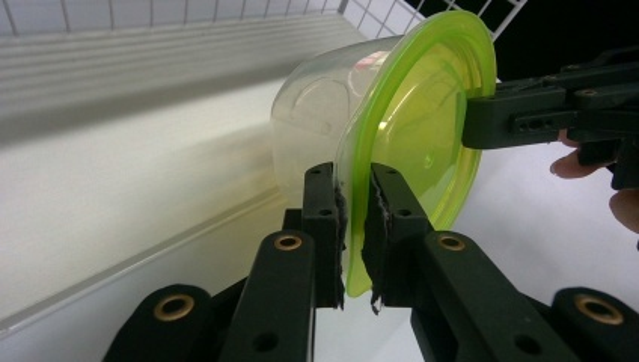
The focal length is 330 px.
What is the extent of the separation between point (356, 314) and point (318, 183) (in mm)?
112

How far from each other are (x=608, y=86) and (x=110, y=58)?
27.1cm

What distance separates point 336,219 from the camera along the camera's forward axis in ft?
0.25

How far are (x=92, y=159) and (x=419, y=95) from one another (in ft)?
0.52

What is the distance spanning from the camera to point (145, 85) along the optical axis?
200 millimetres

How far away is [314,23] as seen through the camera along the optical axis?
12.74 inches

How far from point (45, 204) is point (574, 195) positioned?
1.421ft

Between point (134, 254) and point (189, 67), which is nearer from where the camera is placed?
point (134, 254)

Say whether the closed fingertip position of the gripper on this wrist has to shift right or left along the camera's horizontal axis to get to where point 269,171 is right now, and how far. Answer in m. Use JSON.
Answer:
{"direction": "left", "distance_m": 0.040}

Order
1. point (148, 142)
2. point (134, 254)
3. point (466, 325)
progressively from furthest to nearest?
1. point (148, 142)
2. point (134, 254)
3. point (466, 325)

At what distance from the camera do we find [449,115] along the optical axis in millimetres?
146

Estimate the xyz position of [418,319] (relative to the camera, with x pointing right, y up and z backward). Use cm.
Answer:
(2.3, -3.2, -7.5)

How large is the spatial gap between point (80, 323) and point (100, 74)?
0.455 feet

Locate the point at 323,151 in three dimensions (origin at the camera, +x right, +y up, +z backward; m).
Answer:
(0.001, 0.013, -0.140)

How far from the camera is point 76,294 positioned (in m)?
0.14

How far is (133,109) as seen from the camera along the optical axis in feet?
0.61

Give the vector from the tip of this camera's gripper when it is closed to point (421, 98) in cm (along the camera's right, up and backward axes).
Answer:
(3.2, 4.1, -2.1)

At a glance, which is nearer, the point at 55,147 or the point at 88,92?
the point at 55,147

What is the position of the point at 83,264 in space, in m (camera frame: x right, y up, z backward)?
(-0.098, -0.035, -0.135)

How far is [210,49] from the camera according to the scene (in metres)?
0.24

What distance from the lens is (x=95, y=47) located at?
20.3 centimetres

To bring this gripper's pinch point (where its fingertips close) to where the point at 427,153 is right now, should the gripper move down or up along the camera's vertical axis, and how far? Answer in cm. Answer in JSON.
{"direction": "up", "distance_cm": 2.0}

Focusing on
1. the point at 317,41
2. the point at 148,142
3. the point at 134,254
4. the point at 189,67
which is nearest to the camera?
the point at 134,254

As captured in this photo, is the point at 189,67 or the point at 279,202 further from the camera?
the point at 189,67

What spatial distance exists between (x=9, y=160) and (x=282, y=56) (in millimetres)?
189

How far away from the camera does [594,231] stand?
31.1 centimetres

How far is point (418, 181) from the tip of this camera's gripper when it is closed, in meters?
0.06
